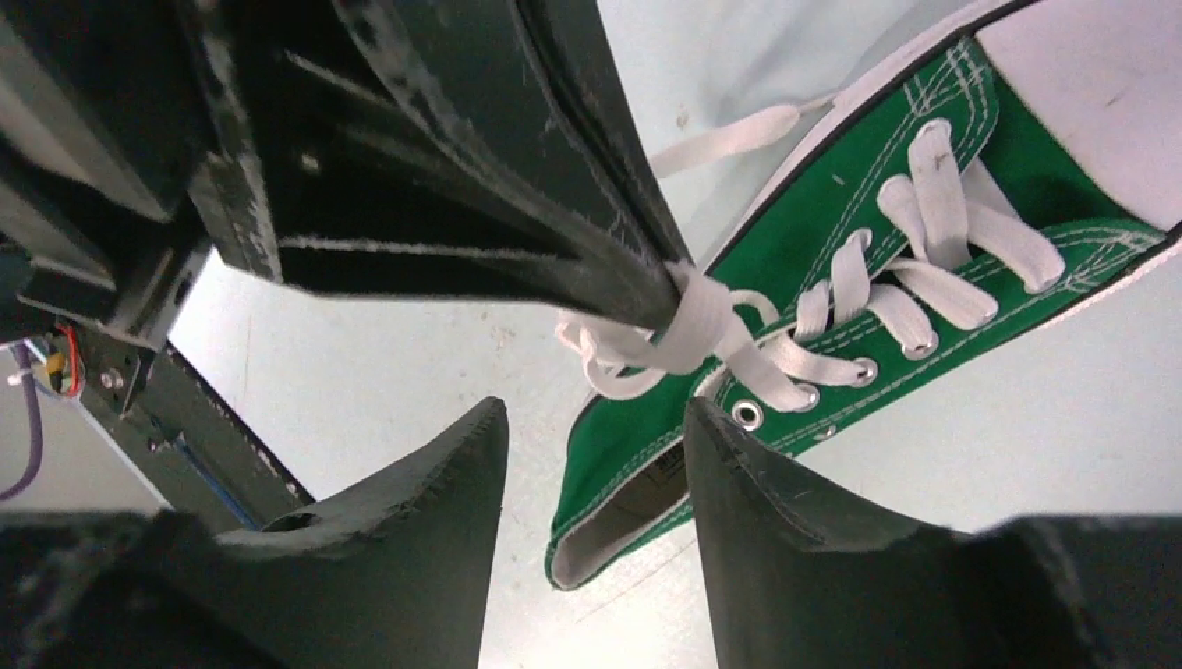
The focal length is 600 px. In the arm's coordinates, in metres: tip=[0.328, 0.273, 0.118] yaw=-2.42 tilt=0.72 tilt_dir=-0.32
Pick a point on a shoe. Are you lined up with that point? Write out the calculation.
Shoe: pixel (970, 202)
Going straight down, the gripper lands at: (704, 311)
Error right in the picture ≈ 0.083 m
Error up in the picture ≈ 0.049 m
Picture right, in the arm's axes = (cos(yaw), sin(yaw)) = (cos(-2.42), sin(-2.42)) = (-0.751, -0.661)
Picture up, in the arm's axes = (-sin(yaw), cos(yaw)) = (0.661, -0.751)
Move = error right × picture right + error up × picture up = 0.083 × (-0.751, -0.661) + 0.049 × (0.661, -0.751) = (-0.030, -0.092) m
Goal = tip + move = (0.328, 0.273) + (-0.030, -0.092) = (0.298, 0.181) m
Distance to move = √((-0.030)² + (-0.092)²) = 0.097 m
Lined up (within 0.02 m)? 0.097 ≥ 0.02, so no
